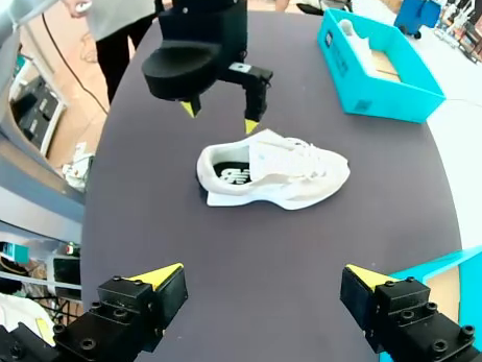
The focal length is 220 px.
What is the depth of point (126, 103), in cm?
48.7
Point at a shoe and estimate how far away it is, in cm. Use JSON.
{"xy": [272, 169], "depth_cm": 35.1}
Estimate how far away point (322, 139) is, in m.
0.49
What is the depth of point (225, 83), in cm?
52.6
